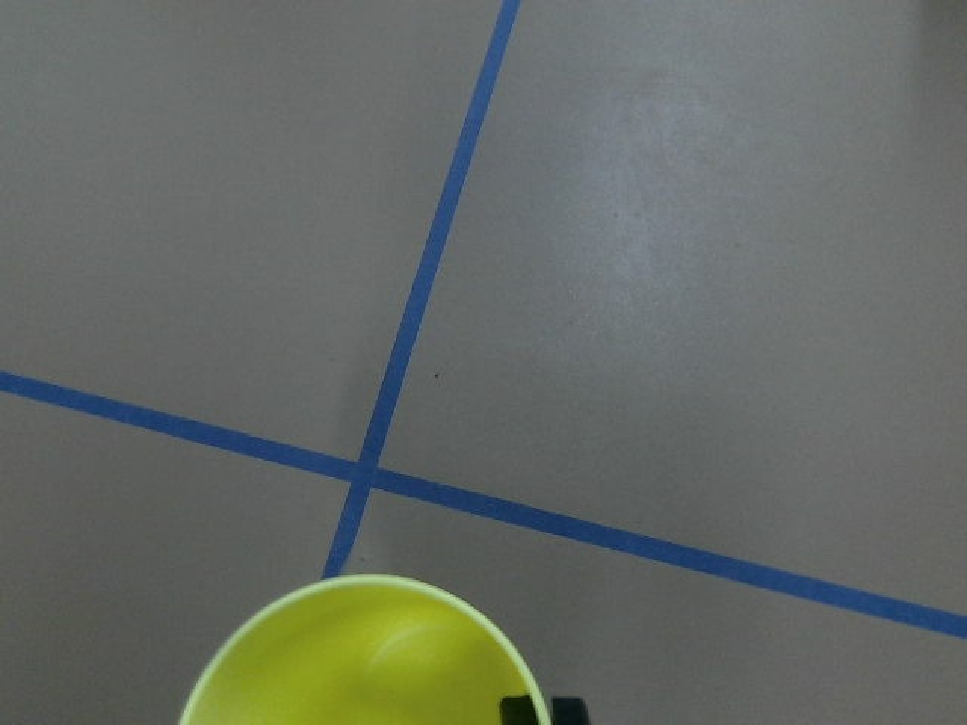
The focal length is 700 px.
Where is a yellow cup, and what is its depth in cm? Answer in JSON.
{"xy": [360, 650], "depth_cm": 20.5}
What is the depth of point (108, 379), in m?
0.356
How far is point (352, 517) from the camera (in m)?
0.337
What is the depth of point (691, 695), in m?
0.315
